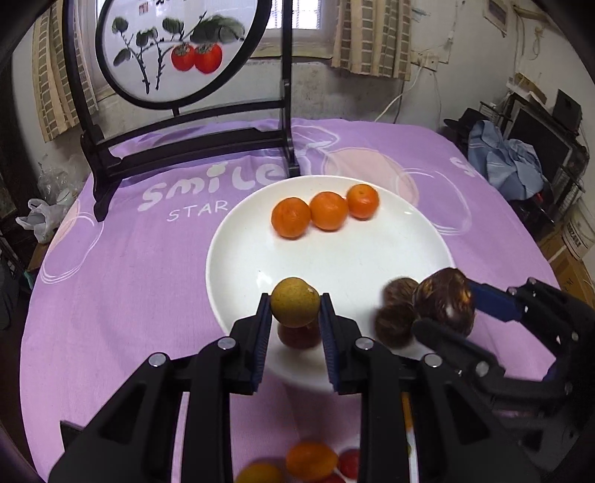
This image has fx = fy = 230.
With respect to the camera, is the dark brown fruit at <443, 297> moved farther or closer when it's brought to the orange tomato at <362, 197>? Farther
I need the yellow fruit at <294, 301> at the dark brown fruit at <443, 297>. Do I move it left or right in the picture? Right
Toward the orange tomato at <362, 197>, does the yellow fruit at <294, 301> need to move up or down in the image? Up
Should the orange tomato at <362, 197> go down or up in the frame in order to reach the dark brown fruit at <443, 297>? Down
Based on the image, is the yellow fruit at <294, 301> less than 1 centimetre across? Nope
